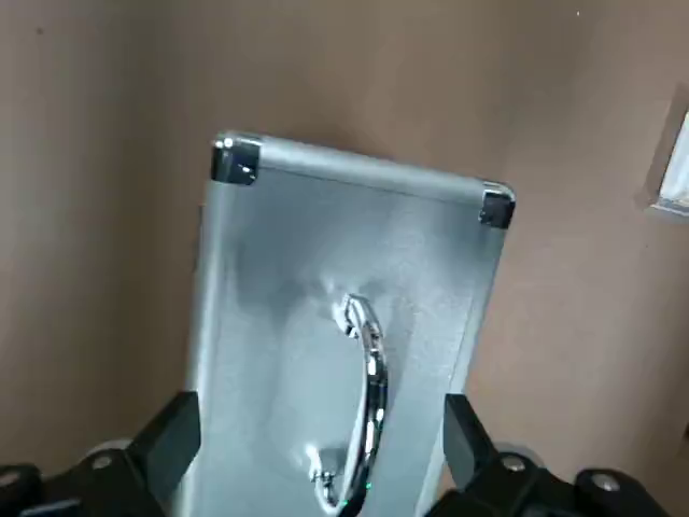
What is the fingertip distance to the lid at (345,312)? 2.2 in
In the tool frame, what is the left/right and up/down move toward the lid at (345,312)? 0.3 in to the right, 0.8 in up
